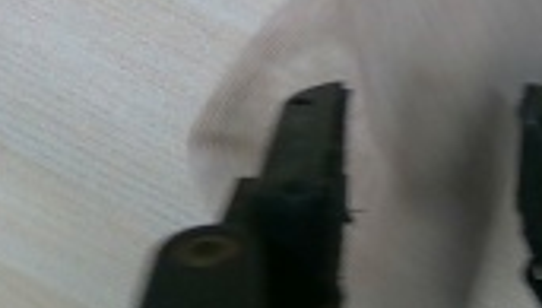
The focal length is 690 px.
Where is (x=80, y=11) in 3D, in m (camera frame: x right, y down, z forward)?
(-0.043, -0.033, 0.162)

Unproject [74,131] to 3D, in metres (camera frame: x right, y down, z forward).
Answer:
(-0.045, -0.006, 0.171)

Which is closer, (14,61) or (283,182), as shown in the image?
(283,182)

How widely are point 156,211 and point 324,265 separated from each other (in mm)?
98

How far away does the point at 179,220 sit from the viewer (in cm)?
17.1

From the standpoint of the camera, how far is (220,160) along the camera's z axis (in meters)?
0.16

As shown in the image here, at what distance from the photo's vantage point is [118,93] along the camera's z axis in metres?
0.17

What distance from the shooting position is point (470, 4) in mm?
123

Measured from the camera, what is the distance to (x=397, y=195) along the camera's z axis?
0.476 ft

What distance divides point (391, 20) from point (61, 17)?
78 mm

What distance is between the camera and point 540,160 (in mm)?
90

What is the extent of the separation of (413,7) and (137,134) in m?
0.07

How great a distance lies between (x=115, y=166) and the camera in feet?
0.56

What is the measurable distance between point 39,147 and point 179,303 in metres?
0.12

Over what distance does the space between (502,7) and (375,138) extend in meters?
0.04

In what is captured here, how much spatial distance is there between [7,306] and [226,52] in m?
0.09

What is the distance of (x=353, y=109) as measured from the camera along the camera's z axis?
140 millimetres

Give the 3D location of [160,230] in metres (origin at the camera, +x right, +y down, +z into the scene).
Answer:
(-0.026, 0.018, 0.173)

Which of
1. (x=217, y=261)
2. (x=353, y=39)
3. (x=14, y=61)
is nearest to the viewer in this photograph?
(x=217, y=261)

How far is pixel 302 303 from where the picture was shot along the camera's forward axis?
81 mm

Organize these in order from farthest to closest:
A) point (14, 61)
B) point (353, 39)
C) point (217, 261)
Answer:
point (14, 61), point (353, 39), point (217, 261)

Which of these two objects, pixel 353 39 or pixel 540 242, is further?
pixel 353 39
